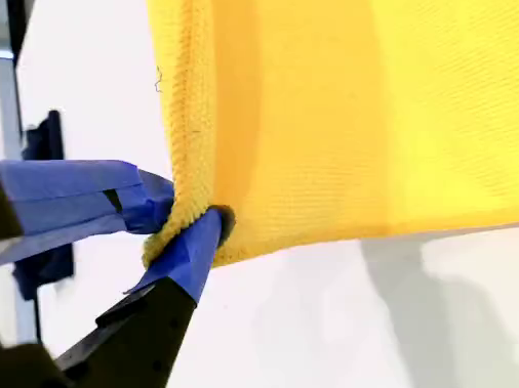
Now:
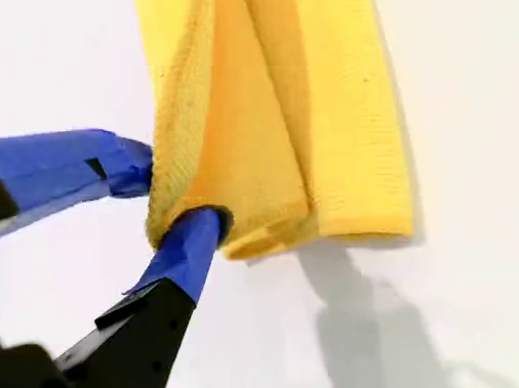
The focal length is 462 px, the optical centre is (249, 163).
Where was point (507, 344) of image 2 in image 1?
out of view
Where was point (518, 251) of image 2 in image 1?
out of view
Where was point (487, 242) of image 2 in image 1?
out of view
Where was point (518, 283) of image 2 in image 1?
out of view
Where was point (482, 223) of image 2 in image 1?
out of view
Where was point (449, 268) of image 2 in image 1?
out of view
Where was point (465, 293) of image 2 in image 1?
out of view
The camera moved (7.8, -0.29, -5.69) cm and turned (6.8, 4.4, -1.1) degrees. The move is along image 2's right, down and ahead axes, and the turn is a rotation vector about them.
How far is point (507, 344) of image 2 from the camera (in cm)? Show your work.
In image 1: out of view, so can't triangulate
Depth ~ 14.8 cm
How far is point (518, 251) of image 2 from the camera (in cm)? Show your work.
In image 1: out of view, so can't triangulate
Depth ~ 14.8 cm
